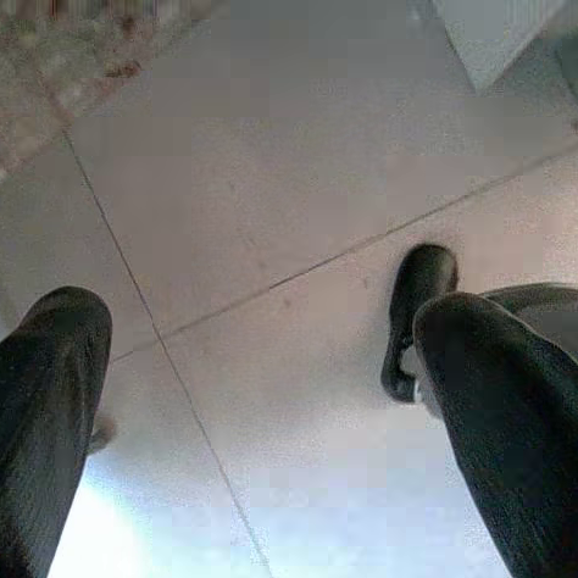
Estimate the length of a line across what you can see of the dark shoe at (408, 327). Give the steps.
Actual size ≈ 18.5 cm
Edges: (386, 389), (439, 246)
Apparent size = √((439 − 386)² + (389 − 246)²) = 153 px
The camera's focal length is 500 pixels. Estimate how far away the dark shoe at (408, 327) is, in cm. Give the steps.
Depth = focal length × actual size ÷ apparent size = 500 × 18.5 ÷ 153 = 60.5 cm
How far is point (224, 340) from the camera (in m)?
0.654
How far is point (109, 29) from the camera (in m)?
0.625
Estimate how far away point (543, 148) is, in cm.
56.6
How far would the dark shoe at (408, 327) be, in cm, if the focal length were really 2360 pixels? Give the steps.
Depth = focal length × actual size ÷ apparent size = 2360 × 18.5 ÷ 153 = 285.4 cm
